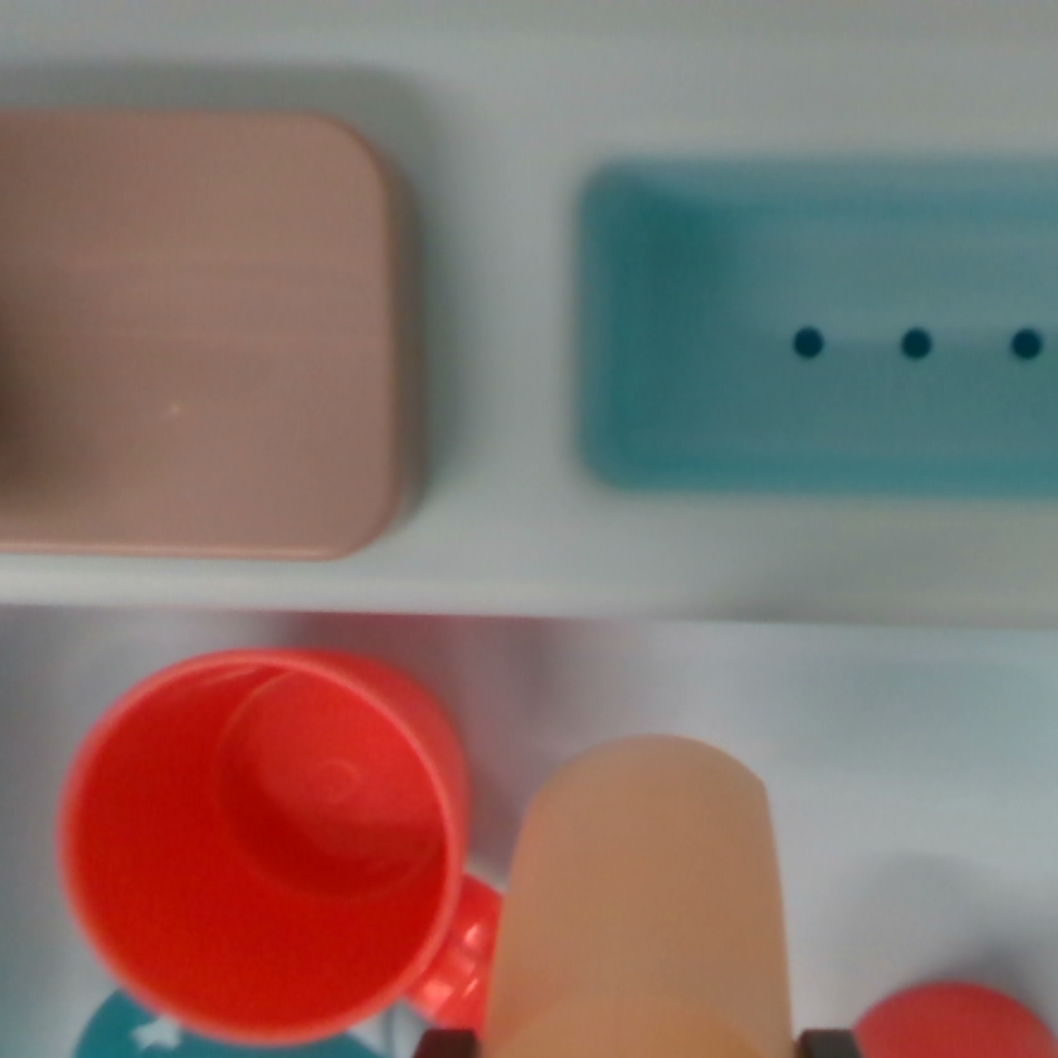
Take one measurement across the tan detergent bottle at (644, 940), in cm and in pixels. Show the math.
True size ≈ 2.9 cm
Endpoints: (499, 940), (785, 940)
Size in pixels = 785 − 499 = 286 px
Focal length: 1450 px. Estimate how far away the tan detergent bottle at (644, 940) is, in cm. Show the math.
Distance = focal length × true size ÷ size in pixels = 1450 × 2.9 ÷ 286 = 14.7 cm
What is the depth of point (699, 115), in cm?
17.4
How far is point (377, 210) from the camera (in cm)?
16.3
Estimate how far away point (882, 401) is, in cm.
22.0
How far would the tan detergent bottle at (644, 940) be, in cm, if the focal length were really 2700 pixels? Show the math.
Distance = focal length × true size ÷ size in pixels = 2700 × 2.9 ÷ 286 = 27.4 cm
